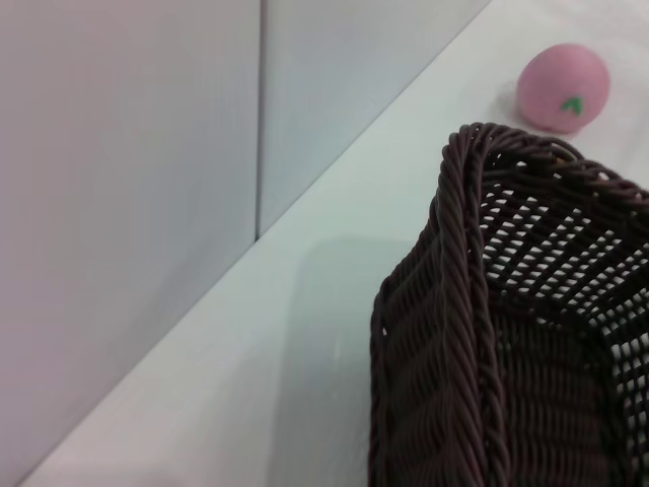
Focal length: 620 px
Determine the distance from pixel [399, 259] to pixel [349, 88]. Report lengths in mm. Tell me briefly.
Just about 117 millimeters.
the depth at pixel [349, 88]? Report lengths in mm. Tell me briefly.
I'd estimate 407 millimeters.
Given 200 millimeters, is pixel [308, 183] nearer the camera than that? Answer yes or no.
no
